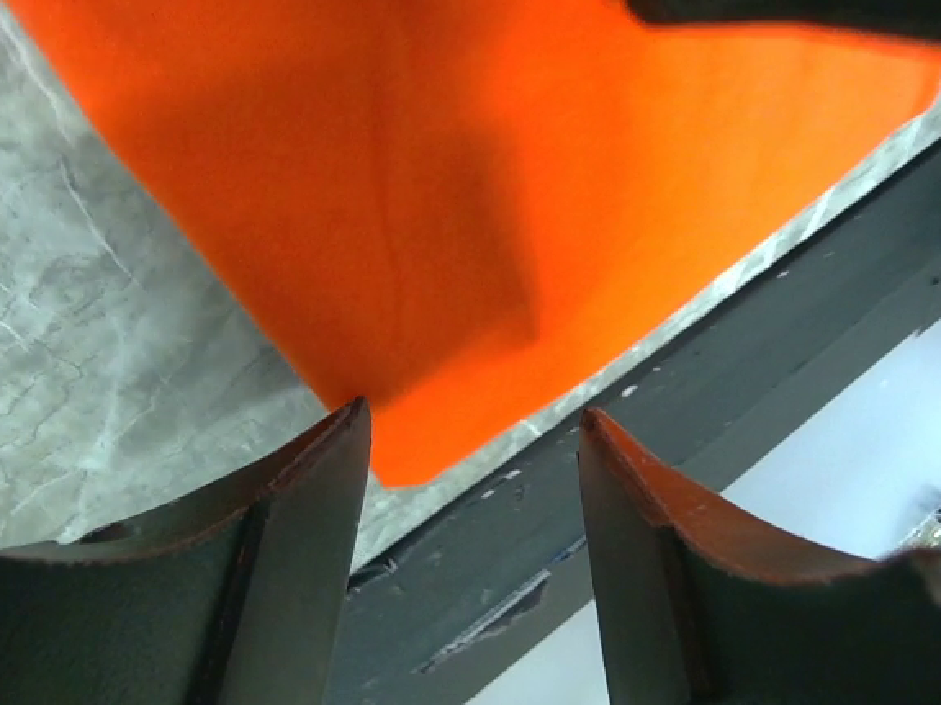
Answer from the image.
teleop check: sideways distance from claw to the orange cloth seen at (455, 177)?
The lateral offset of the orange cloth seen at (455, 177) from the gripper fingertips is 4 millimeters left.
